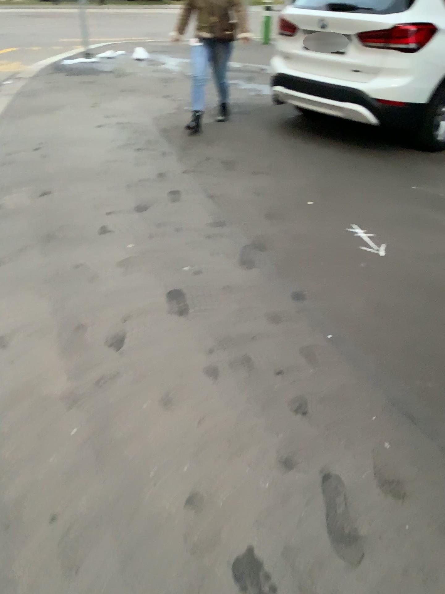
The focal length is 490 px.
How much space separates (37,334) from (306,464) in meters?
1.30

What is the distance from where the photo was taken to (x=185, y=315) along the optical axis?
7.56ft

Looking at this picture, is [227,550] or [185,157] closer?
[227,550]

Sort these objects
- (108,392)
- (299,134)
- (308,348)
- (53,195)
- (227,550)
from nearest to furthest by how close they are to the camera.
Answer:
(227,550) < (108,392) < (308,348) < (53,195) < (299,134)

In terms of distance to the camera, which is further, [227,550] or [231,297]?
[231,297]

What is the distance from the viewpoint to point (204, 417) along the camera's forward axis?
177 centimetres

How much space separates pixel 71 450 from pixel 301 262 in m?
1.61

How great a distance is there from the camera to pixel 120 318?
89.8 inches

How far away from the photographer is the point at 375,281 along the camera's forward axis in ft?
8.48

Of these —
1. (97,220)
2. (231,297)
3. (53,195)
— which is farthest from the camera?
(53,195)

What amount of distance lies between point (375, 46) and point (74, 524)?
4.15 metres

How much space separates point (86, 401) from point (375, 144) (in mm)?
4006

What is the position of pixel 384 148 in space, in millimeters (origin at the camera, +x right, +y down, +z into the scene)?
(1561, -1358, 4680)

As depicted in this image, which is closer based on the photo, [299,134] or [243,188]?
[243,188]

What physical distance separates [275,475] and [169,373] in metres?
0.62

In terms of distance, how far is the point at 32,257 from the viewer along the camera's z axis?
2748mm

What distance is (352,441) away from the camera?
5.50ft

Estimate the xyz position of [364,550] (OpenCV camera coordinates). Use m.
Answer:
(0.39, 0.72, 1.35)

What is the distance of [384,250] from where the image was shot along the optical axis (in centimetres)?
288

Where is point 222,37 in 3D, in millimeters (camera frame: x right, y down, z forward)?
(9, -2412, 4660)

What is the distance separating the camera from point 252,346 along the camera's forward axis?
6.95 feet

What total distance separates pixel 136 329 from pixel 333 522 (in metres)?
1.17

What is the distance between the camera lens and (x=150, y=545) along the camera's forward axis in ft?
4.51
